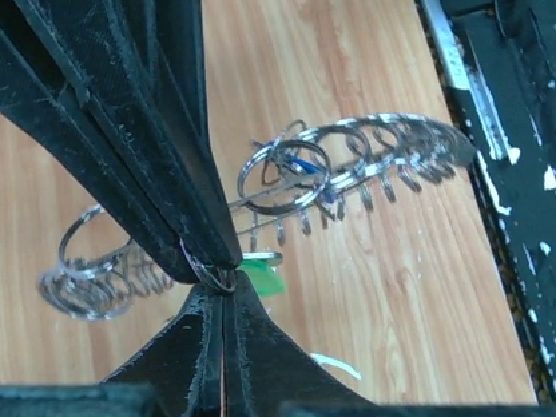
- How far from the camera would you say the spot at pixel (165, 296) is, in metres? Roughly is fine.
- The spot at pixel (165, 296) has a depth from the camera of 0.39 m.
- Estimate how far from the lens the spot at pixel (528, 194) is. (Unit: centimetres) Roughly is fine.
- From the viewpoint of this photo, the spot at pixel (528, 194) is 38 cm away.
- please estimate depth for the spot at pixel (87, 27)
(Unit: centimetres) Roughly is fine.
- Looking through the camera, the spot at pixel (87, 27) is about 9 cm away.
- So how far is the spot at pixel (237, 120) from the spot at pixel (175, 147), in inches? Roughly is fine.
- Measured in 3D, the distance from the spot at pixel (237, 120) to the spot at pixel (175, 147) is 12 in.
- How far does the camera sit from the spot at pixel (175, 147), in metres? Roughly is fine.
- From the lens, the spot at pixel (175, 147) is about 0.11 m away.
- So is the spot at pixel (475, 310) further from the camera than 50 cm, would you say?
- No
